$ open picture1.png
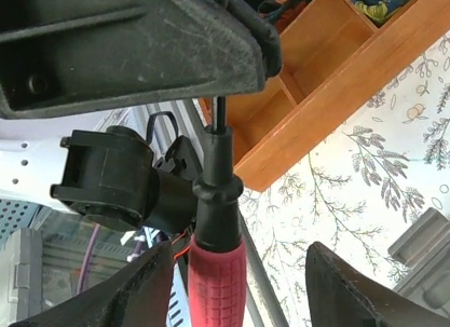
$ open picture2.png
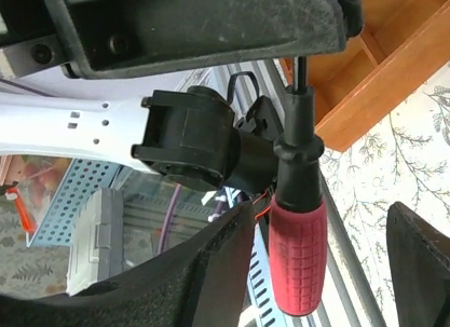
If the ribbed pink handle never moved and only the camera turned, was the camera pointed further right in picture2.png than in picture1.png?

No.

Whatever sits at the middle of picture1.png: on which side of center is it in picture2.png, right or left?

Right.

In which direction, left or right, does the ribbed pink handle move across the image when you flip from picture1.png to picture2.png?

Right.

